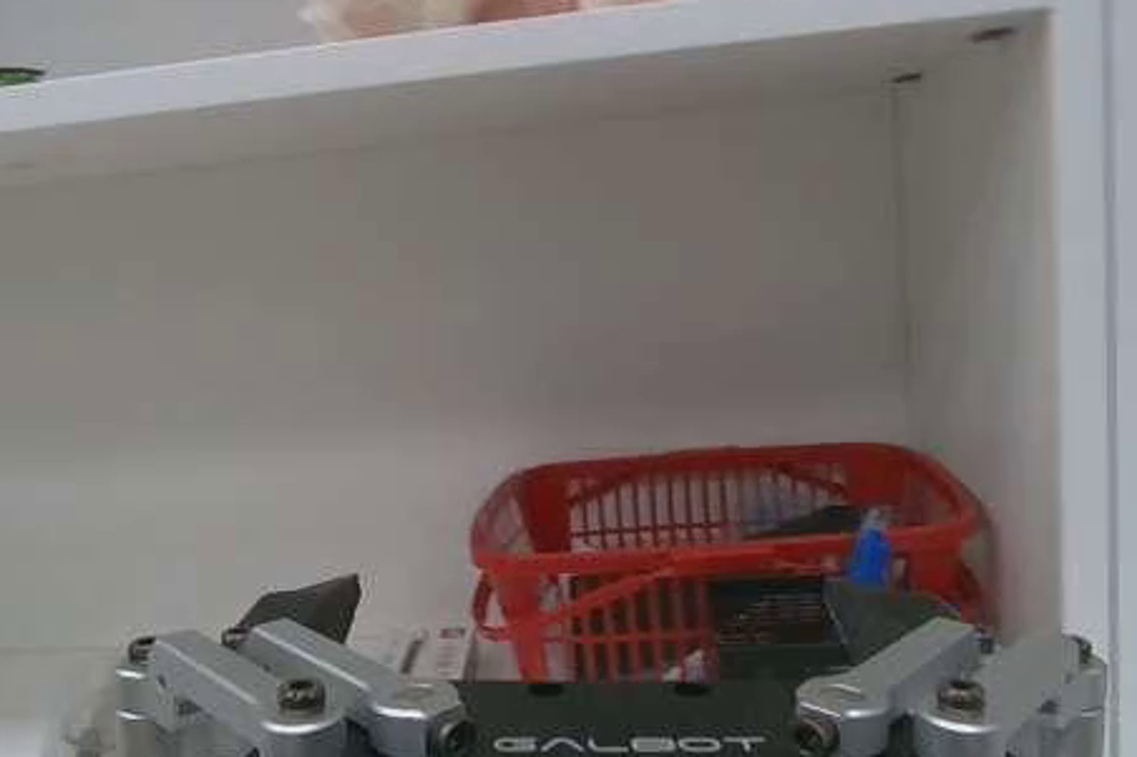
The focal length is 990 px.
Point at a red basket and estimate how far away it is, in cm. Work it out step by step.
Location: (604, 557)
Edge pixels: (481, 578), (965, 544)
Size in pixels = sqrt((965 - 481)**2 + (578 - 544)**2) = 485 px
Physical size ~ 22.5 cm
Depth = focal length * physical size / size in pixels = 990 * 22.5 / 485 = 45.9 cm
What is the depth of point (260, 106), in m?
0.397
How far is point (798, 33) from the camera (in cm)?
35.5
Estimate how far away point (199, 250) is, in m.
0.638
